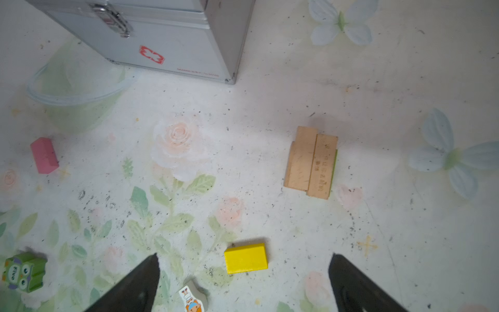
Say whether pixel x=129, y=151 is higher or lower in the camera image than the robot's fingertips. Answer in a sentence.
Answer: In the camera image, pixel x=129, y=151 appears higher than the robot's fingertips.
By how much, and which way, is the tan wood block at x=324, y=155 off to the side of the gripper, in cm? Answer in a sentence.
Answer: In the left-right direction, the tan wood block at x=324, y=155 is displaced from the claw by 10.3 centimeters to the right.
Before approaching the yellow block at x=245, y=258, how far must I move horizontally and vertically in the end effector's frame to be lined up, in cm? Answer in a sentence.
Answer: To center the yellow block at x=245, y=258 on the tool axis, the gripper moves 0.3 centimeters to the right and 13.7 centimeters down.
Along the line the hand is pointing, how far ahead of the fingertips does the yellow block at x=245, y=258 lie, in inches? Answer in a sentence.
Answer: The approach-axis offset between the TCP and the yellow block at x=245, y=258 is 4.2 inches.
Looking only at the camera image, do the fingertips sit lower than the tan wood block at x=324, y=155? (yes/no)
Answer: Yes.
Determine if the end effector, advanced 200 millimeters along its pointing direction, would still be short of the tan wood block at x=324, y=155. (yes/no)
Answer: no
